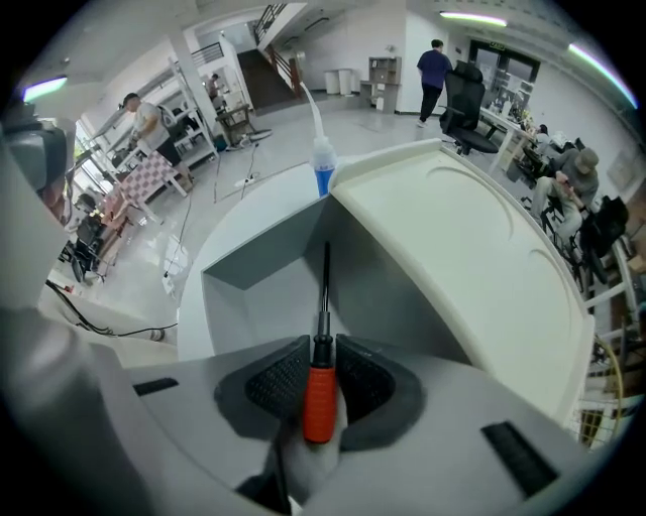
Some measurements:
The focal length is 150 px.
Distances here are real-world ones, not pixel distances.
measured distance the spot at (183,237) to the spot at (292,152):
1.49 m
the drawer seen at (253,285) depth value:
0.14 m
estimated depth of the spot at (183,237):
1.14 m
the spot at (293,160) depth value:
1.46 m
